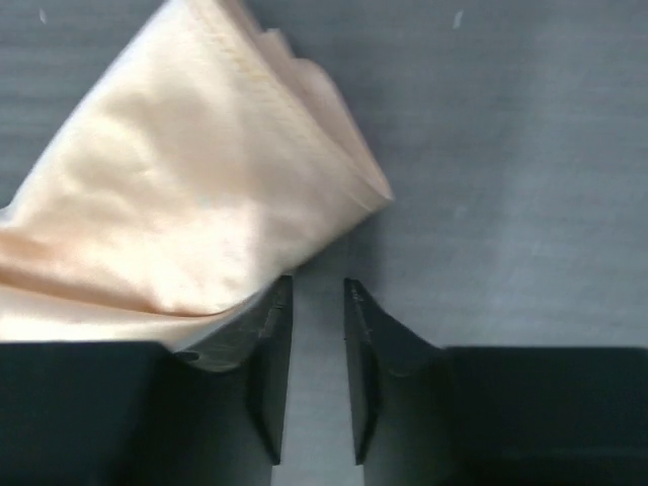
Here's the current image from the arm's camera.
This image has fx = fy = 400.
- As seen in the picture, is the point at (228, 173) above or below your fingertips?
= above
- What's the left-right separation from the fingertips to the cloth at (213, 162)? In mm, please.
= 35 to the left
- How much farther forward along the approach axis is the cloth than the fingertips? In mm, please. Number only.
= 24
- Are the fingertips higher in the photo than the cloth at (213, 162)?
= no
